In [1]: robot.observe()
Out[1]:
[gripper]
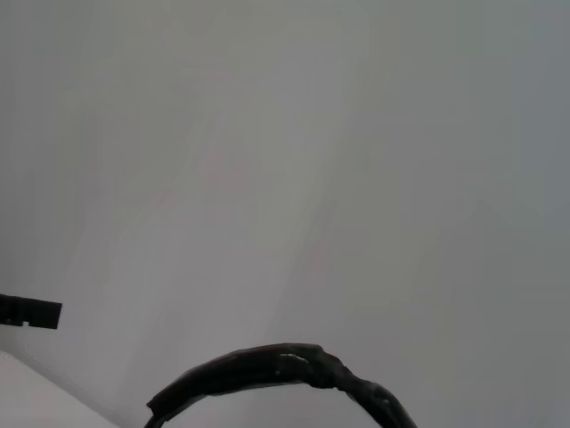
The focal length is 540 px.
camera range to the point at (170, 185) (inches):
22.7
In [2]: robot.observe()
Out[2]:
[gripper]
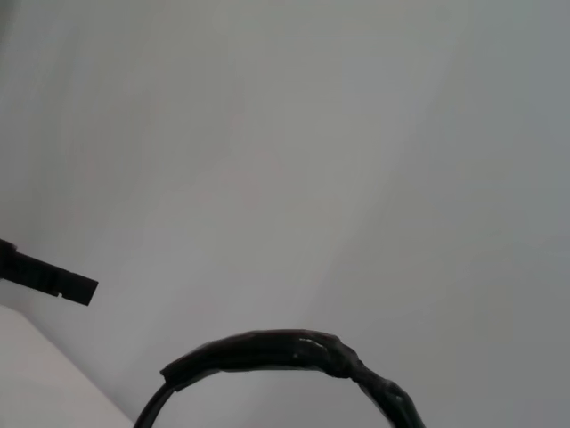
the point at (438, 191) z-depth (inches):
17.7
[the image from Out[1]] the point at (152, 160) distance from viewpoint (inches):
23.3
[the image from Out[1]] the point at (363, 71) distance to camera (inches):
18.7
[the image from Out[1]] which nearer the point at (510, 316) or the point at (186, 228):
point at (510, 316)
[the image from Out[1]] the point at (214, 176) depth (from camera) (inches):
21.6
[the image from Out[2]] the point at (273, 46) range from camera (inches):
22.5
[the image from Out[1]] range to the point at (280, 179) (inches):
20.0
